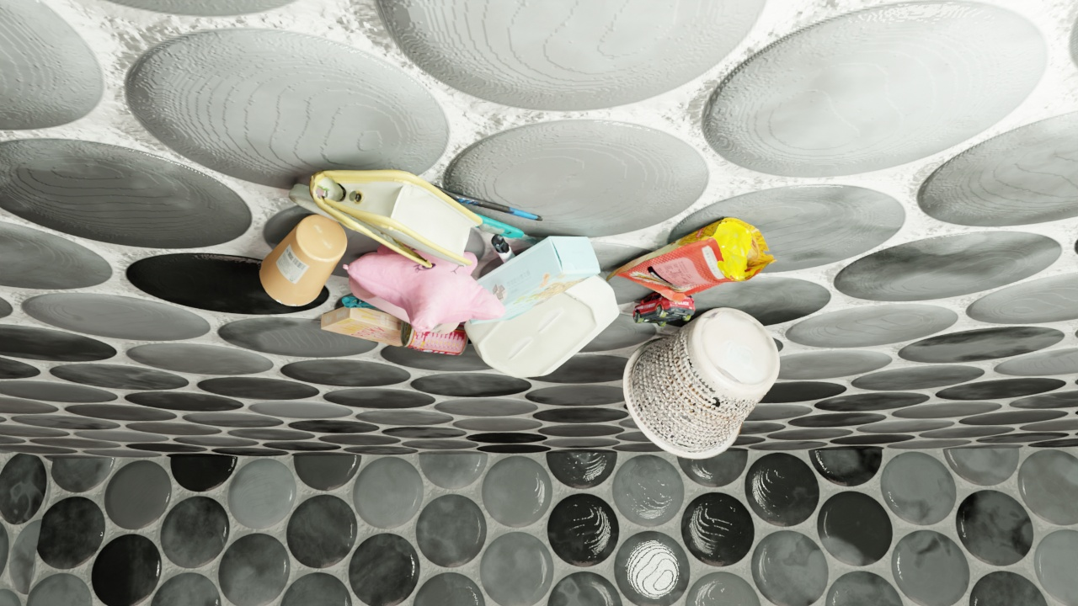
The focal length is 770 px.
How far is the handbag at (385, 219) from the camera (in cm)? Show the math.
Edge pixels: (310, 178), (471, 261)
True span across the line of sight ≈ 18.8 cm
Span in the image = √((471 − 310)² + (261 − 178)²) = 181 px
Distance = focal length × true span / span in the image = 770 × 18.8 / 181 = 80.0 cm
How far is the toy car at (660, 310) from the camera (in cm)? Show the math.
Edge pixels: (634, 306), (694, 313)
True span across the line of sight ≈ 9.0 cm
Span in the image = √((694 − 634)² + (313 − 306)²) = 60 px
Distance = focal length × true span / span in the image = 770 × 9.0 / 60 = 115.5 cm
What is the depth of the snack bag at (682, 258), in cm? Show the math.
Edge pixels: (608, 278), (738, 219)
True span across the line of sight ≈ 18.0 cm
Span in the image = √((738 − 608)² + (278 − 219)²) = 143 px
Distance = focal length × true span / span in the image = 770 × 18.0 / 143 = 96.9 cm
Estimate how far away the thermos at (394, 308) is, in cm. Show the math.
Edge pixels: (350, 288), (453, 330)
True span across the line of sight ≈ 15.2 cm
Span in the image = √((453 − 350)² + (330 − 288)²) = 111 px
Distance = focal length × true span / span in the image = 770 × 15.2 / 111 = 105.4 cm
